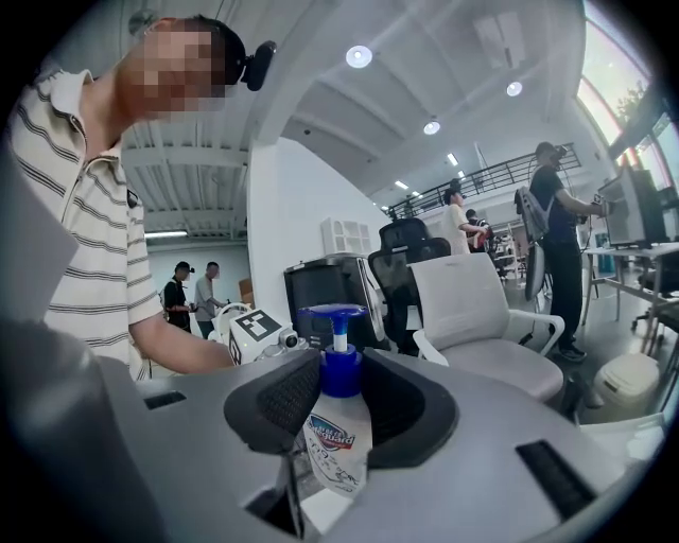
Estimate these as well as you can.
**Looking at this photo, what's the depth of the spot at (404, 169)? [feet] Digits only.**
16.6

**Identify the one closer to the camera: the spot at (227, 169) or the spot at (240, 228).**
spot at (227, 169)

**What's the camera depth reading for the spot at (388, 142)? [feet] Digits only.**
15.8

**What's the camera's distance to the spot at (431, 137)? [feet] Digits only.**
13.6

**Less than 2 feet from the camera: is that where the spot at (380, 344) is? True or false?**
False.

